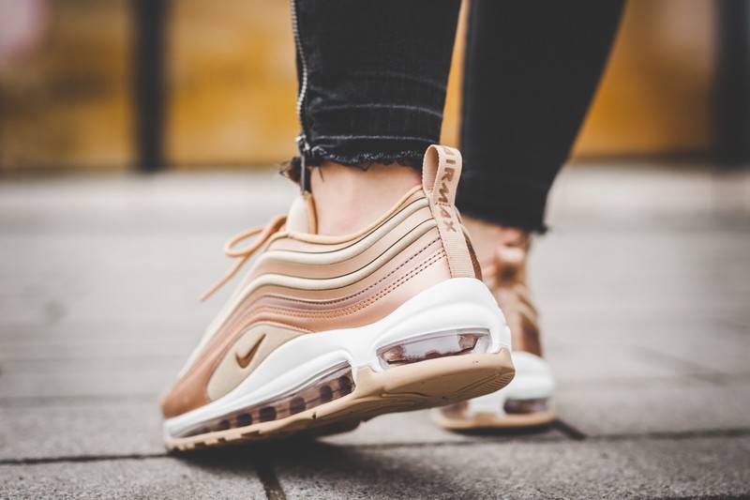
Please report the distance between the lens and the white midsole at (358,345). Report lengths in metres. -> 0.776
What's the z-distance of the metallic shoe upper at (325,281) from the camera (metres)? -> 0.813
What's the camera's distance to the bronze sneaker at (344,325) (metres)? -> 0.798
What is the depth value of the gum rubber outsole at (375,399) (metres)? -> 0.757
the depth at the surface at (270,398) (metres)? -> 0.822
